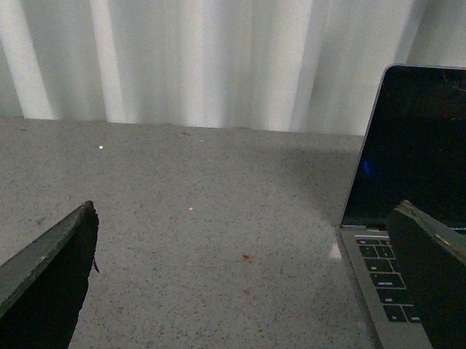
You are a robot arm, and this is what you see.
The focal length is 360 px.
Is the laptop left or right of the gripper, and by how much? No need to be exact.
Right 226 mm

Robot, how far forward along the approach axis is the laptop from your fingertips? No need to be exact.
Around 243 mm

